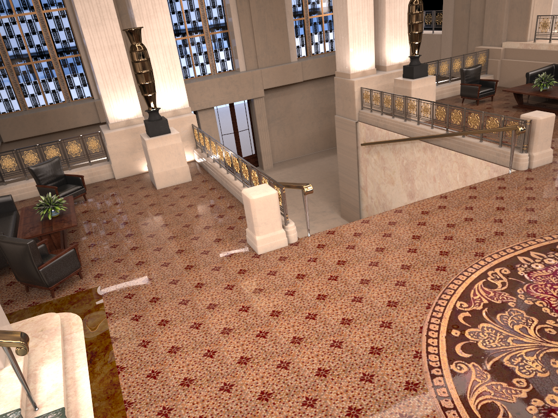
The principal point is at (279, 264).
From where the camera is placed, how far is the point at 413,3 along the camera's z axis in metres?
10.1

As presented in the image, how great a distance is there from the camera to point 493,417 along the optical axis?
369 centimetres

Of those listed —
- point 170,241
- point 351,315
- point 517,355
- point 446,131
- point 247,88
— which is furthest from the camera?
point 247,88

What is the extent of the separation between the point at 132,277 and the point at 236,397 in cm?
282

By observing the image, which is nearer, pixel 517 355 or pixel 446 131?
pixel 517 355

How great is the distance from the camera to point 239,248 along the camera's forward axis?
669cm

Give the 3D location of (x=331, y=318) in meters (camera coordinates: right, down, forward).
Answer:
(0.55, 0.57, 5.04)

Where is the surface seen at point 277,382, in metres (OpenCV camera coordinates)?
(-0.02, 1.06, 4.31)

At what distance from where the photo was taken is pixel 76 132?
16164mm

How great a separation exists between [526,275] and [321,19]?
16.0m

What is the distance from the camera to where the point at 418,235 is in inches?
251

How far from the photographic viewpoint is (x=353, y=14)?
11.1 meters

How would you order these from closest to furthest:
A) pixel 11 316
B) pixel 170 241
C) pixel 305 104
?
1. pixel 11 316
2. pixel 170 241
3. pixel 305 104

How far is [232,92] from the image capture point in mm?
17042

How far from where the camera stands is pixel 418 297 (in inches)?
203

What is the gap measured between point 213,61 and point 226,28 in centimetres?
121

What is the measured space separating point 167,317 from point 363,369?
234 centimetres

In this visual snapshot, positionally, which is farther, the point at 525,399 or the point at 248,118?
the point at 248,118

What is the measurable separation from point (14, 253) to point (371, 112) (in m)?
8.57

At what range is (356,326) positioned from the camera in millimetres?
4866

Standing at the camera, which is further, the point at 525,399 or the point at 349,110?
the point at 349,110

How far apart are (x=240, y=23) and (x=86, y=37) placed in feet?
28.5

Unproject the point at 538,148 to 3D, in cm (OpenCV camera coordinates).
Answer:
(421, -188, 778)
